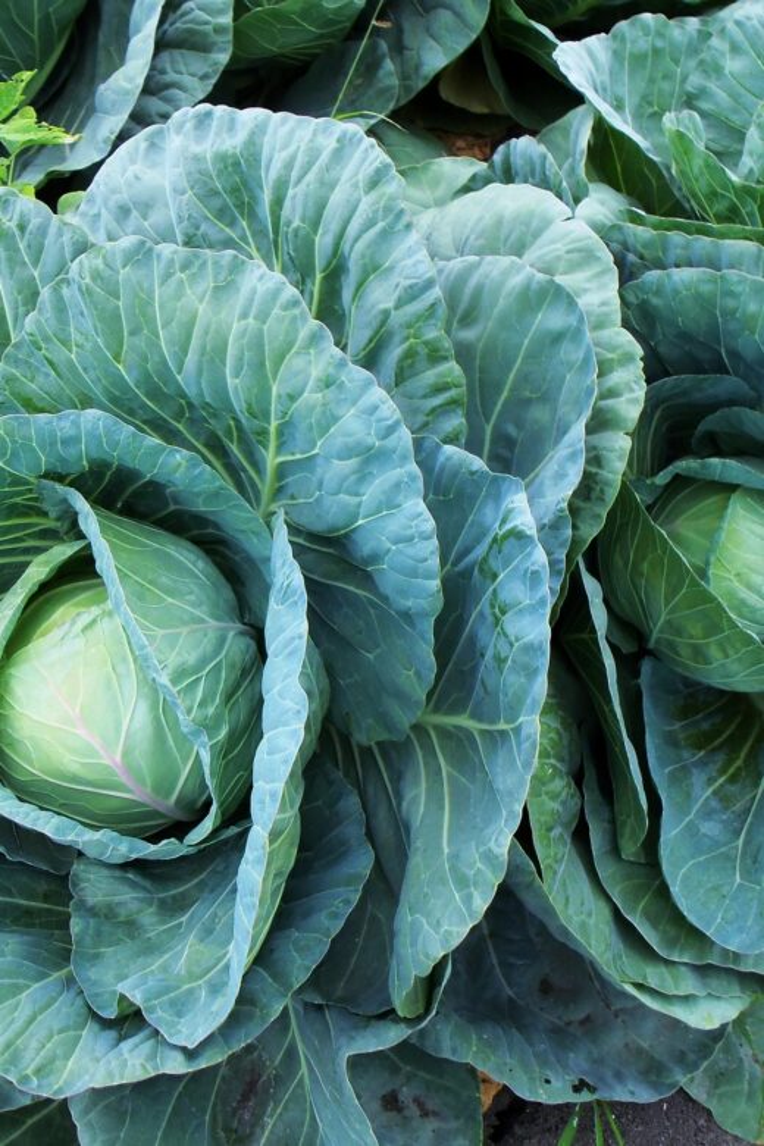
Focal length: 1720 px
Q: How far does the leafy rosette at x=669, y=673 lie from the point of view of this shot? Report lengths in m.
A: About 0.996 m
Q: Camera-to-outer cabbage leaf at x=456, y=730 range? Report lengths in m.
A: About 0.897 m
